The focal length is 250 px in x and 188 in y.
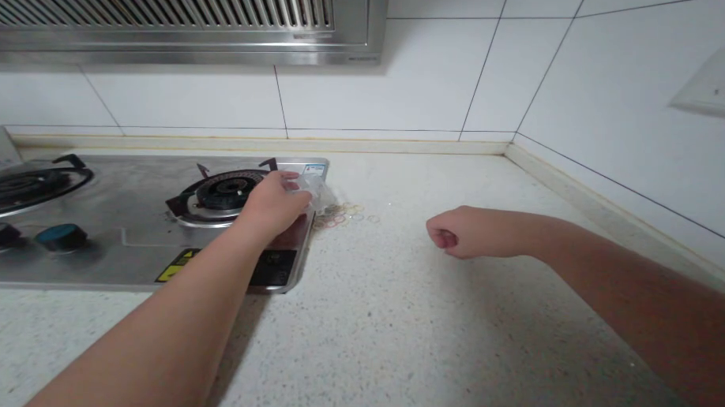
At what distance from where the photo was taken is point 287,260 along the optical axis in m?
0.33

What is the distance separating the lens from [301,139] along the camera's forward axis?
0.63 meters

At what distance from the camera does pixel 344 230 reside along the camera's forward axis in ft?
1.29

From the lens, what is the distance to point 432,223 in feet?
1.12

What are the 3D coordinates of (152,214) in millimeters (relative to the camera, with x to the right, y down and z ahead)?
(-350, 22, 403)

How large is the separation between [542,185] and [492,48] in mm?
386

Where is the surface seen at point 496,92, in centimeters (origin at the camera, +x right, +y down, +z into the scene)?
(30.3, -33.3, 52.3)

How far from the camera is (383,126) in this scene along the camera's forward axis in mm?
600

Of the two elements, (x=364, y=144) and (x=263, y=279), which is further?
(x=364, y=144)

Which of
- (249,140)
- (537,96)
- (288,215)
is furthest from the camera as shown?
(249,140)

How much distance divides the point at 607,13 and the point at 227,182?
0.81 m

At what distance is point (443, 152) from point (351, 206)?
1.222 feet

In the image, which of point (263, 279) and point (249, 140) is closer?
point (263, 279)

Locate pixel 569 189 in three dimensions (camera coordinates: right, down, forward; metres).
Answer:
(0.377, -0.037, 0.472)

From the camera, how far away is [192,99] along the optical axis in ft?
1.74

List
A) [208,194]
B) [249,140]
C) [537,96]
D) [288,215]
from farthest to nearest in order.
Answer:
[249,140] > [537,96] > [208,194] > [288,215]

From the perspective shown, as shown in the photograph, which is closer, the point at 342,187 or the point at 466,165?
the point at 342,187

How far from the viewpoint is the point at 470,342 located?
27.9cm

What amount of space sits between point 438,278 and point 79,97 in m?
0.94

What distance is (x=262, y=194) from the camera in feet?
1.00

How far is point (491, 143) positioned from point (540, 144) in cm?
10.4

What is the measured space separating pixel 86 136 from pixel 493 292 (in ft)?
3.43

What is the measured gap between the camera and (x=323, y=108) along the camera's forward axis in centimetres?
55.7
